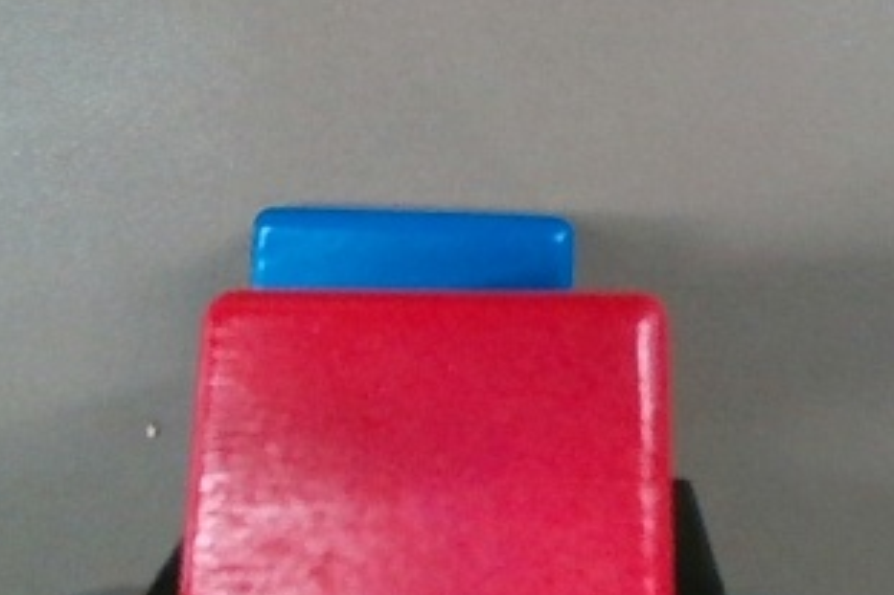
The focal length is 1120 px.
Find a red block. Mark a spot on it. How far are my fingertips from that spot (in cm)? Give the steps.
Where the fingertips would meet: at (462, 541), depth ~ 16.4 cm
Red block: at (429, 590), depth ~ 12.0 cm
Ahead = object depth - fingertip depth = 12.0 - 16.4 = -4.4 cm
Right of the fingertips ~ -0.1 cm
Down from the fingertips ~ -1.1 cm
Total distance = sqrt(ahead**2 + right**2 + down**2) = sqrt((-4.4)**2 + (-0.1)**2 + (-1.1)**2) = 4.5 cm
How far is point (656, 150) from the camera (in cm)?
22.3
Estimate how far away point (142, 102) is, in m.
0.218
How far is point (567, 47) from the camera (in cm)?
22.2
